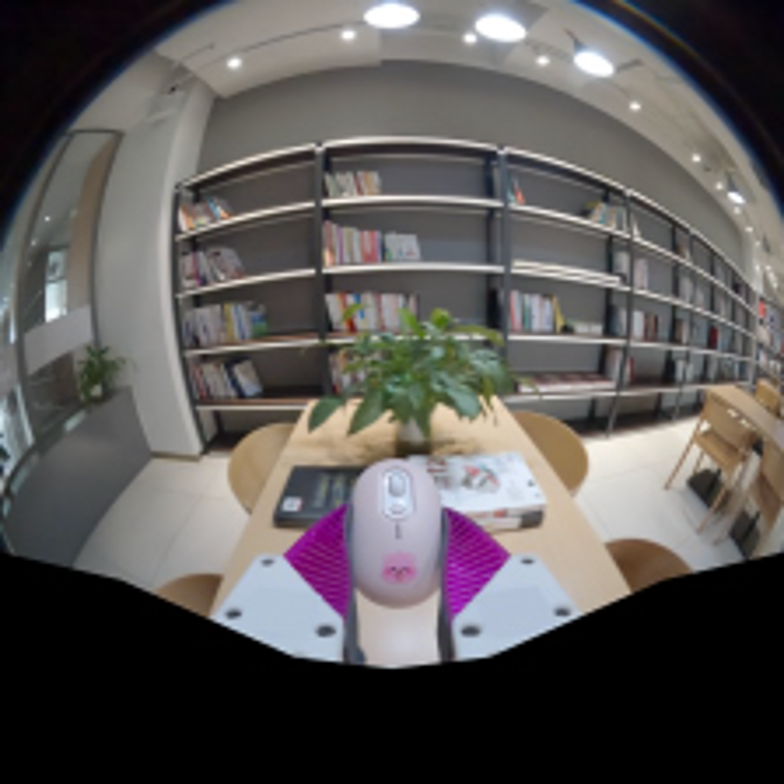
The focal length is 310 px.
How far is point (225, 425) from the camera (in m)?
2.441
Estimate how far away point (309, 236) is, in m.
1.840
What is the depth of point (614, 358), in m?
2.011
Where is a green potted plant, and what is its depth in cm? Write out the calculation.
Location: (421, 358)
Opposite edges: (374, 334), (430, 423)
Span in the image = √((430 - 374)² + (423 - 334)²) = 105 px
Actual span ≈ 22.8 cm
Distance = focal length · actual span / span in the image = 310 · 22.8 / 105 = 67.3 cm
